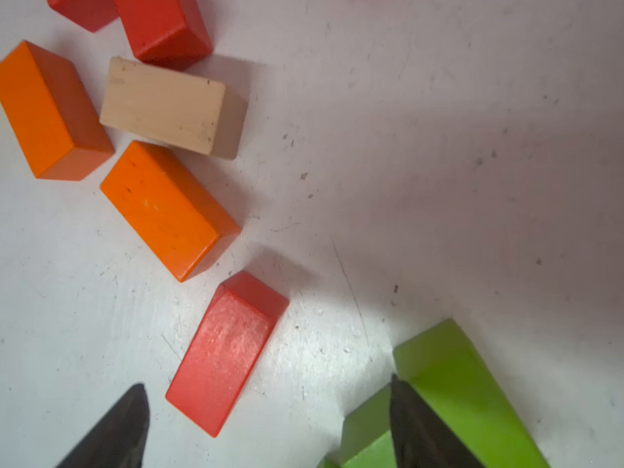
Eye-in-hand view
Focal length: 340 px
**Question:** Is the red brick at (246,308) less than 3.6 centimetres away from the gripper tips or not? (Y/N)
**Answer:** N

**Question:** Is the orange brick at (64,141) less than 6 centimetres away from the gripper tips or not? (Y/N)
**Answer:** N

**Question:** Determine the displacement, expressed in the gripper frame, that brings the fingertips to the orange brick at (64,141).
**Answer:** left 10.3 centimetres; up 4.1 centimetres; forward 9.8 centimetres

